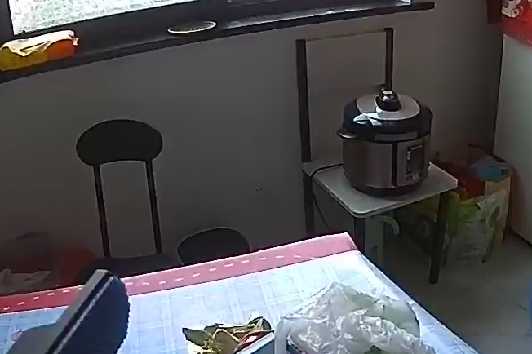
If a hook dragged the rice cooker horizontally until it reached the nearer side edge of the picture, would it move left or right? right
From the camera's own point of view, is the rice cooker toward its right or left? right
